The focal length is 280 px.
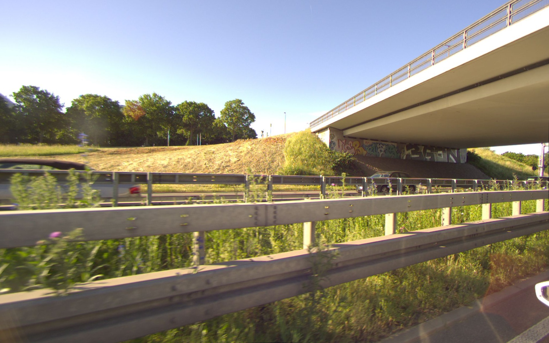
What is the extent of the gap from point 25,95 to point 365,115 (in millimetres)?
76143

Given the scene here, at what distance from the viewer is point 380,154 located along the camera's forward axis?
133 feet

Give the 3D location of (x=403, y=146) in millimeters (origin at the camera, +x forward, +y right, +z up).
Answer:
(43214, 19470, 4050)

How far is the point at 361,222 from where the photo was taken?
4.37 metres

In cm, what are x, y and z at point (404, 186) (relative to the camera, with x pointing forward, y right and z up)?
(821, 373, -37)

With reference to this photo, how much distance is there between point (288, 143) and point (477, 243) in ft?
97.4

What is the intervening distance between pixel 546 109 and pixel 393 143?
941 inches

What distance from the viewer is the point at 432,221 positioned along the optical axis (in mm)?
5274

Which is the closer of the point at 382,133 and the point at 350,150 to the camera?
the point at 382,133

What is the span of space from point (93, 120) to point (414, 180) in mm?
74382

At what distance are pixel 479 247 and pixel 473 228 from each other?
0.97 meters

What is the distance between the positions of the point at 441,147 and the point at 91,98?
247ft

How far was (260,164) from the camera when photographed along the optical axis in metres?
27.8

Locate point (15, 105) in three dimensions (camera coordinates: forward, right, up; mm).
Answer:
(62293, -57871, 14415)

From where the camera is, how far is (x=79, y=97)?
67181mm

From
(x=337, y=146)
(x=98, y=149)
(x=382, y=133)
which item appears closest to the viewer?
(x=382, y=133)

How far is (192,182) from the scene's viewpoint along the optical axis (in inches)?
192

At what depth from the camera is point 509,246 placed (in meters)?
4.91

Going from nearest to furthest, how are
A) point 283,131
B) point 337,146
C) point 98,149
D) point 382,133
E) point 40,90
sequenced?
point 382,133 → point 337,146 → point 283,131 → point 98,149 → point 40,90

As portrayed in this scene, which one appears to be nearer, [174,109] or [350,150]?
[350,150]

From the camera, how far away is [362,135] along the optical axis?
122ft

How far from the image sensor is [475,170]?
162 ft

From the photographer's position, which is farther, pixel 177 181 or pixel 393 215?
pixel 177 181
